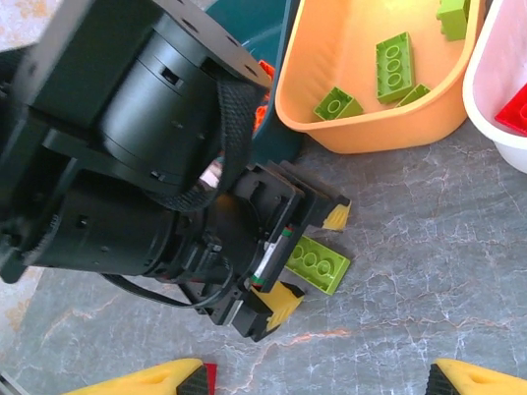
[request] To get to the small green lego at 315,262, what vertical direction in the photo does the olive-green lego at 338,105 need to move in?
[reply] down
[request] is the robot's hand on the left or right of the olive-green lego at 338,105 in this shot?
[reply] left
